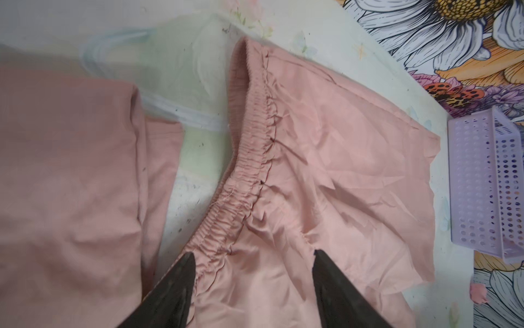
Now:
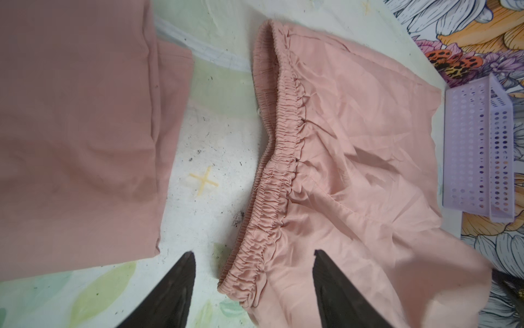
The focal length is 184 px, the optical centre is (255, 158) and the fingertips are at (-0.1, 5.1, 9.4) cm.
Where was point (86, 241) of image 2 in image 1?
out of view
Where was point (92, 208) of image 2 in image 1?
[71, 311]
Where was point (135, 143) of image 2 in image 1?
[120, 229]
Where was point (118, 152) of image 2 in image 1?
[102, 242]
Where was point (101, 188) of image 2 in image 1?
[82, 286]
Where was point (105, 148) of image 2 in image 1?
[89, 239]
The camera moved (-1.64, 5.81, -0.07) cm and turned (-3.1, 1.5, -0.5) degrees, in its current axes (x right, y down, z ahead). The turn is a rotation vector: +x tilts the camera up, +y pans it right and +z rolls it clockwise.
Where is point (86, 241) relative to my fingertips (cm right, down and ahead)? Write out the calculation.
Match in image 1: out of view, so can't triangulate
Depth by eye ≈ 12.8 cm
Right of the camera ≈ -11.8 cm
Down from the camera ≈ 5.4 cm
Offset = (right, down, depth) - fingertips = (-11.8, 5.4, 12.8) - (-0.1, 5.1, 9.4) = (-11.7, 0.3, 3.4) cm
Between the fingers? no
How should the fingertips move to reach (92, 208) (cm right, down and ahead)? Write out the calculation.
Match in image 1: (71, 311)
Lens distortion: small
With the camera's turn undone = (71, 311) rotated by (3.1, -1.5, 0.5) degrees = (68, 297)
Shift in y = 297 - 208 = 89 px
Pixels from centre = 297 - 158 = 139 px
Depth = (focal length × move down - pixels from centre × move ahead) / shift = (184 × 5.81 - 139 × (-0.07)) / 89 = (1069.04 - (-9.73)) / 89 = 1078.77 / 89 = 12.1 cm
Right of the camera ≈ -10.7 cm
Down from the camera ≈ 3.1 cm
Offset = (right, down, depth) - fingertips = (-10.7, 3.1, 12.1) - (-0.1, 5.1, 9.4) = (-10.6, -2.0, 2.7) cm
Between the fingers? no
